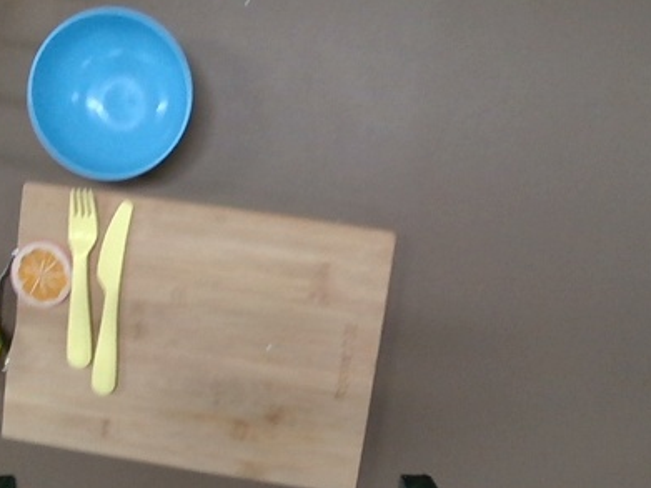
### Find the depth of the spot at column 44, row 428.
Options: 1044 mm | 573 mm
573 mm

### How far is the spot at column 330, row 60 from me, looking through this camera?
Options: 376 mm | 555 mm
555 mm

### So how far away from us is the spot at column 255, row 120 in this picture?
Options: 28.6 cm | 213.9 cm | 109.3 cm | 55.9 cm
55.9 cm

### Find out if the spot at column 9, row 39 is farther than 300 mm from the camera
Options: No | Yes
Yes

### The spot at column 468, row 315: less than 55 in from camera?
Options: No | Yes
Yes

